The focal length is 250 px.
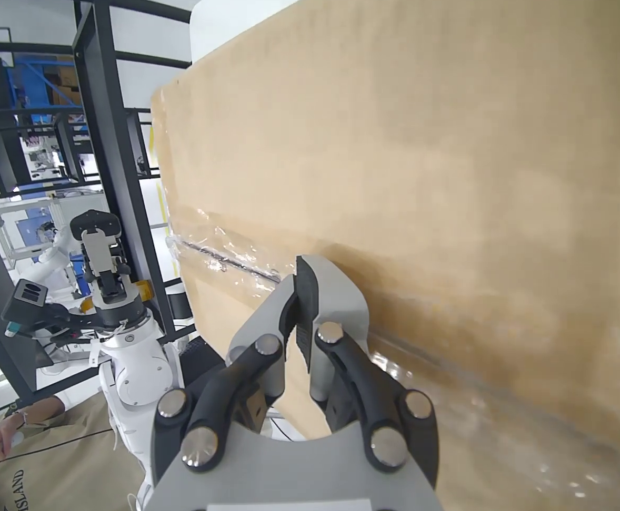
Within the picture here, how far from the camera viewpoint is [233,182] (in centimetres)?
15.4

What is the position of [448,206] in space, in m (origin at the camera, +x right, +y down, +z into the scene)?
(0.043, -0.015, 0.077)

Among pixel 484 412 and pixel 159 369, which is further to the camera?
pixel 159 369

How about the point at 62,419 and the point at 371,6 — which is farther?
the point at 62,419

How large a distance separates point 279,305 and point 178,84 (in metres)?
0.17

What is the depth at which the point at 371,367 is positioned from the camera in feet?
0.24

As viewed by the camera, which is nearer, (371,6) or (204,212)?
(371,6)

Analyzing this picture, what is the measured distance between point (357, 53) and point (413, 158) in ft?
0.13

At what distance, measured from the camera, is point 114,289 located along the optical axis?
11.44 inches

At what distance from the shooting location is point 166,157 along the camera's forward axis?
21.4 centimetres

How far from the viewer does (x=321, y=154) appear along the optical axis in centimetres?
10.6

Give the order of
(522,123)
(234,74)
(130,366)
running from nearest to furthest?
(522,123), (234,74), (130,366)

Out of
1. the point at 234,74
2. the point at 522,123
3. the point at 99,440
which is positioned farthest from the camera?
the point at 99,440

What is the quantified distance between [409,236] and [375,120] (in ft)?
0.14

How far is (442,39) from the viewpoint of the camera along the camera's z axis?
0.06m

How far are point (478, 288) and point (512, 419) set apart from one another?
0.154 feet

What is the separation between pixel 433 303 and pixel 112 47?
695 millimetres

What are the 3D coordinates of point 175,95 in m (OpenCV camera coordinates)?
(-0.097, -0.114, 0.178)

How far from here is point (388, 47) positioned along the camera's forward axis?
76 millimetres

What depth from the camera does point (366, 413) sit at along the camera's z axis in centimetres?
6.2

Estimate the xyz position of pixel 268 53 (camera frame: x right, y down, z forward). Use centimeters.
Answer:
(-1.8, -8.8, 10.9)

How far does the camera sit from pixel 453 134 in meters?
0.07

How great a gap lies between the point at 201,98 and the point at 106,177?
31.53 inches
